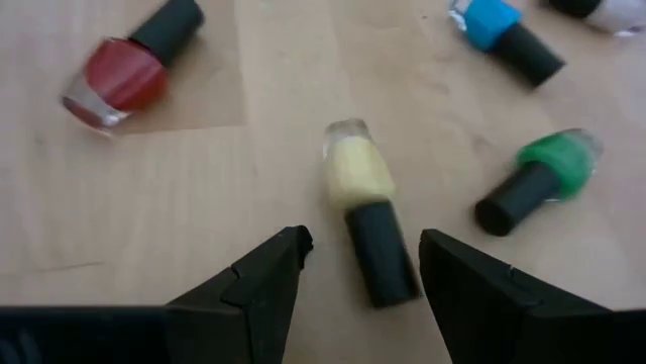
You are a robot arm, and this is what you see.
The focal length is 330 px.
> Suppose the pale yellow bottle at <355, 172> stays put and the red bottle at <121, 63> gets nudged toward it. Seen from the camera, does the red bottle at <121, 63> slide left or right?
Right
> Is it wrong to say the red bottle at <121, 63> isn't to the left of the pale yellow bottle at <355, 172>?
Yes
